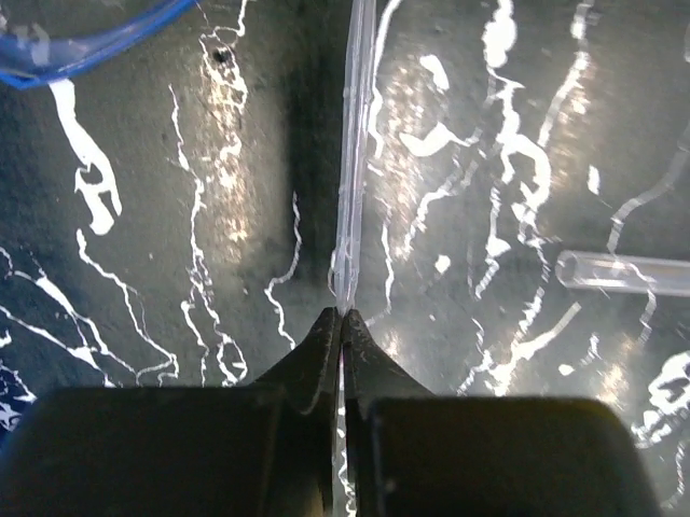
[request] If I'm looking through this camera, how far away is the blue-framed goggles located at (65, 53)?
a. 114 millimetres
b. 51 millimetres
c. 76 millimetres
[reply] a
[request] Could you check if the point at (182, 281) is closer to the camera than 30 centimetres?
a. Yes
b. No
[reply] a
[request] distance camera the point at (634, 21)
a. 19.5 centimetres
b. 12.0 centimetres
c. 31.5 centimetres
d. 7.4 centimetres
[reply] b
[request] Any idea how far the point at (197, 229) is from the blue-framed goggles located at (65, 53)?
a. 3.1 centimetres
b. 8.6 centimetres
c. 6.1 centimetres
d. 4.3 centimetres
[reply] c
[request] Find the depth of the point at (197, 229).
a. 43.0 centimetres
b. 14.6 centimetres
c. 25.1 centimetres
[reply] b
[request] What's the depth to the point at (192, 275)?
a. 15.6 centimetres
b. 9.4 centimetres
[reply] a
